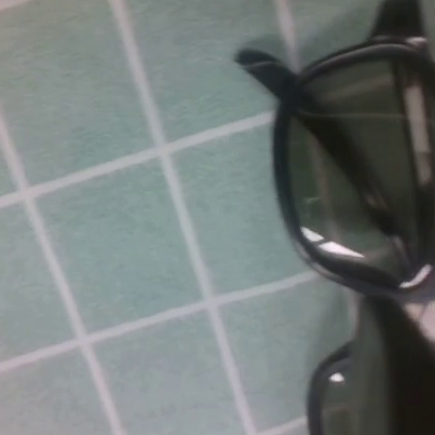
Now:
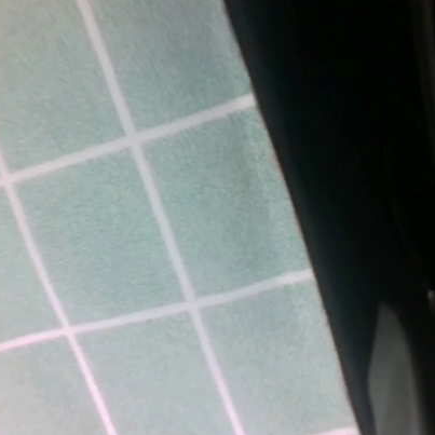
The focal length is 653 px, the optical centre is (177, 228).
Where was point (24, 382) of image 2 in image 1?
out of view
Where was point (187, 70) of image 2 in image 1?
out of view
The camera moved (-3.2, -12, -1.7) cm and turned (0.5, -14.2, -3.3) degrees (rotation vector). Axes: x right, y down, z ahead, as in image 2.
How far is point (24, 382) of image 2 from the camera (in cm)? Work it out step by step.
In image 1: out of view, so can't triangulate
Estimated depth ≈ 20.6 cm
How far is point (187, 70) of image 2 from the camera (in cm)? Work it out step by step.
In image 1: out of view, so can't triangulate
Estimated depth ≈ 16.6 cm
